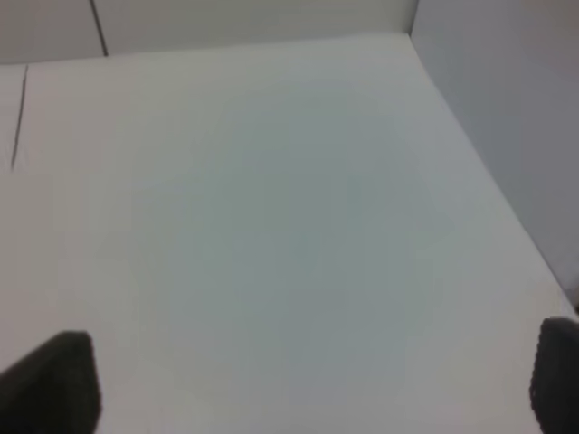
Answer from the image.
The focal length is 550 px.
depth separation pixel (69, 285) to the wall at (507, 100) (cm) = 9
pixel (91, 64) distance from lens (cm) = 66
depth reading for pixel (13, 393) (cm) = 9
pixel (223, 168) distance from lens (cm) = 56
